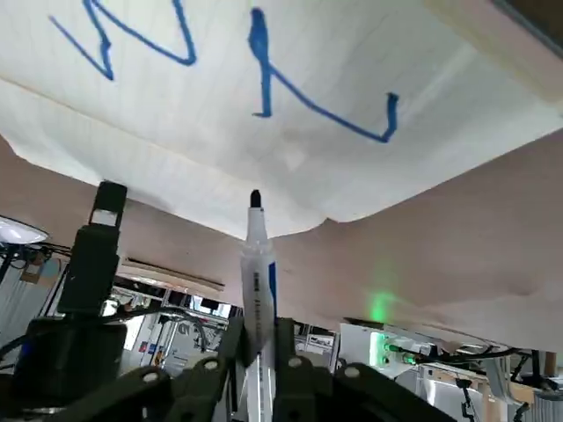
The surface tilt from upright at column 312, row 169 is 89°.
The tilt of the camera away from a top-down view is 69°.
